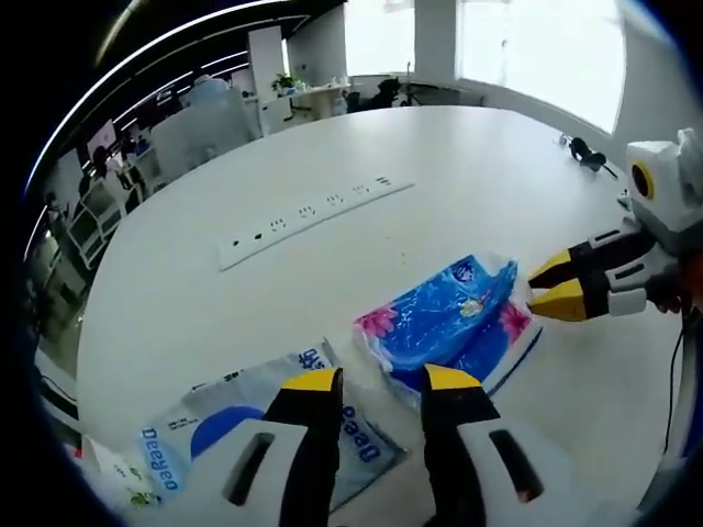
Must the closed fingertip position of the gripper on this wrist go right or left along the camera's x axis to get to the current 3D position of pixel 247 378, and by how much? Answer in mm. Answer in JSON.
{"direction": "left", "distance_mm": 91}

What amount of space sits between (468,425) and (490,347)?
4.36 inches

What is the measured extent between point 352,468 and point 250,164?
579 millimetres

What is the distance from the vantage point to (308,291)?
0.209 metres

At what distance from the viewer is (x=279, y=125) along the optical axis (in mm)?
2199

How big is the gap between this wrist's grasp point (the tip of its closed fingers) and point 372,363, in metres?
0.043

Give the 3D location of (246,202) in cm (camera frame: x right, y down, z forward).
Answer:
(-20.7, -11.1, 32.7)

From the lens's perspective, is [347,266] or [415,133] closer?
[347,266]

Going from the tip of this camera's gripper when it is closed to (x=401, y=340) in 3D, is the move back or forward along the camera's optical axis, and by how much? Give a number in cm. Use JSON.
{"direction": "forward", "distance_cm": 3.1}

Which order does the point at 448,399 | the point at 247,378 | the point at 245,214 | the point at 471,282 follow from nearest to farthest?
1. the point at 448,399
2. the point at 247,378
3. the point at 471,282
4. the point at 245,214

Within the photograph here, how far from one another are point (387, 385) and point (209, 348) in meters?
0.164

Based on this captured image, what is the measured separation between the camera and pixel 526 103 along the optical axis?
4.346ft

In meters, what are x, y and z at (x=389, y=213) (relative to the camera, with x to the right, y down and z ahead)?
(0.019, -0.070, 0.281)

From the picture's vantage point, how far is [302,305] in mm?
198

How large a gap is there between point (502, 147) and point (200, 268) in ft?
2.263

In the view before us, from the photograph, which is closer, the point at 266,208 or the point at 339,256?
the point at 339,256

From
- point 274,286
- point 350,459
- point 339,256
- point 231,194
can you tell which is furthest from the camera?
point 231,194

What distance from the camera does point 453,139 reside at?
49.0 centimetres

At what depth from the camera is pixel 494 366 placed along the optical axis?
0.481 ft

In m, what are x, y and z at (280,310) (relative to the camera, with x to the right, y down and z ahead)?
(-0.084, 0.036, 0.196)

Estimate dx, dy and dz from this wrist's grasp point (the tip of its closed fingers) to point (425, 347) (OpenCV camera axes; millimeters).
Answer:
(37, 0, 20)

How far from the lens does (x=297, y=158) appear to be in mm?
433

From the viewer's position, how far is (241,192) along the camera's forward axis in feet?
1.165

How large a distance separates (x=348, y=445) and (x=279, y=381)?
0.066m

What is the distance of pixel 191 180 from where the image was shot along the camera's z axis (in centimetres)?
46.0

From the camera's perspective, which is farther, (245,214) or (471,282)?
(245,214)

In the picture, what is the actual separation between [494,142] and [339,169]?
45.3 cm
